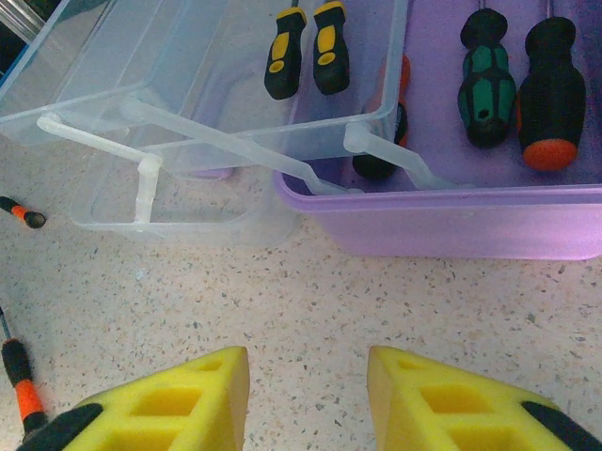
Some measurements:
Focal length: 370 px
When listing objects in order starting from the image's left edge, does the green-handled screwdriver at column 487, row 89 come before or after the gripper?
Answer: after
If the gripper's shell got scuffed by the black-handled screwdriver at column 550, row 115, which side, left or right in the camera's view, would the scuff most likely be on?
Answer: right
